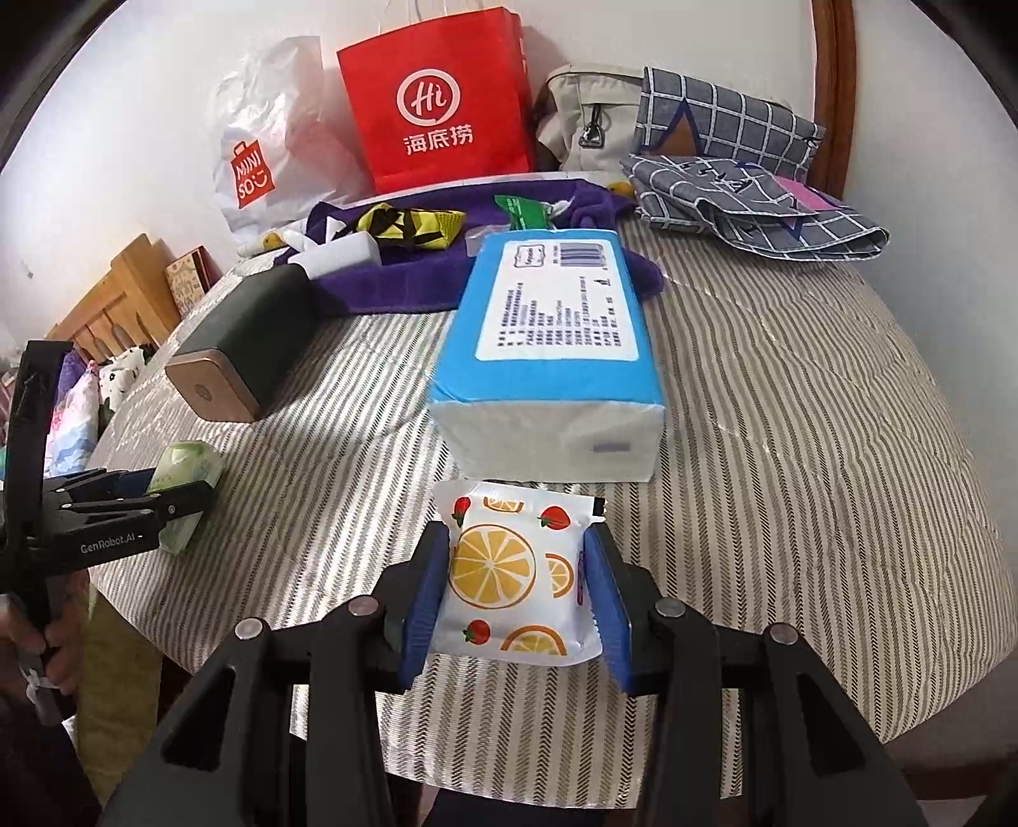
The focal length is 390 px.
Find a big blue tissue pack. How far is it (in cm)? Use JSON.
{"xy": [546, 389], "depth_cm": 13.9}
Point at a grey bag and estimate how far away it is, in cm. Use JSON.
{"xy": [588, 104], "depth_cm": 35.5}
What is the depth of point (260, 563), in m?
0.170
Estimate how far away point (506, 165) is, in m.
0.429
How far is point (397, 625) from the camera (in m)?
0.069
